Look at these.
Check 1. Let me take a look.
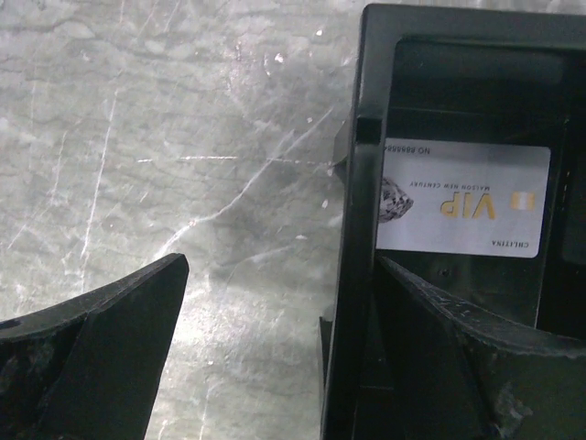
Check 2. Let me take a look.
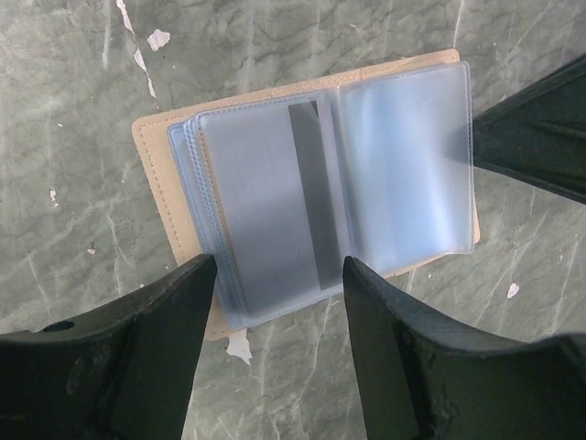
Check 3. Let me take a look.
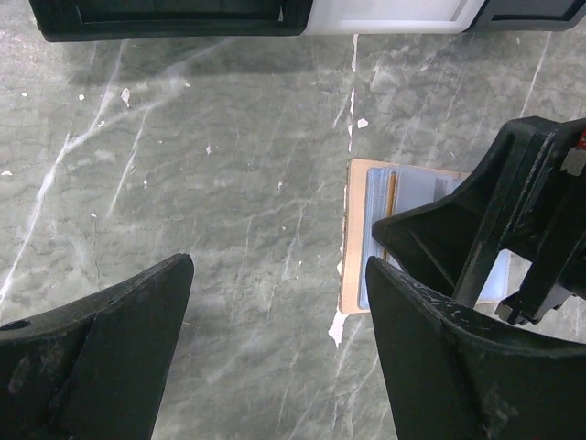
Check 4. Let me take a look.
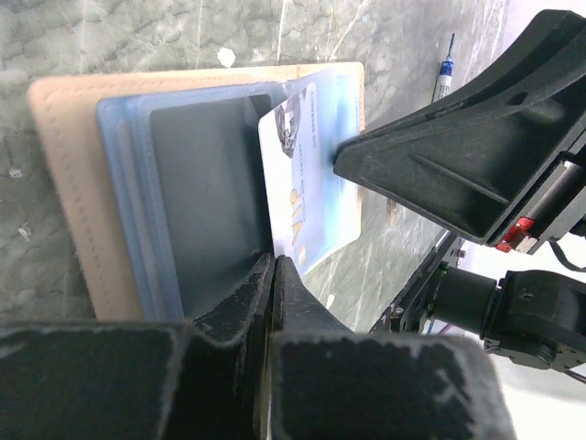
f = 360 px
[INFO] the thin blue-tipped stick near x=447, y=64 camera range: 29 cm
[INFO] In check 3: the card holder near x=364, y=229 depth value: 25 cm
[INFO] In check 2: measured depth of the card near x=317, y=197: 16 cm
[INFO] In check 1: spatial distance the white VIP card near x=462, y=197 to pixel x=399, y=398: 10 cm
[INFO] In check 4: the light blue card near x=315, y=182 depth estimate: 17 cm
